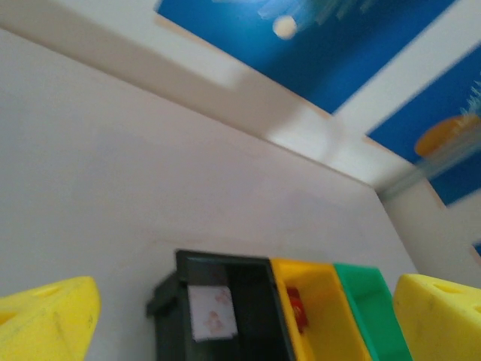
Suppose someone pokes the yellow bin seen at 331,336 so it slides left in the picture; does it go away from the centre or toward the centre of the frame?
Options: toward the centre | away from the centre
toward the centre
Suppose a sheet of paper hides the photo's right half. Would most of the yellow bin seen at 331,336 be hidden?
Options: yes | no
yes
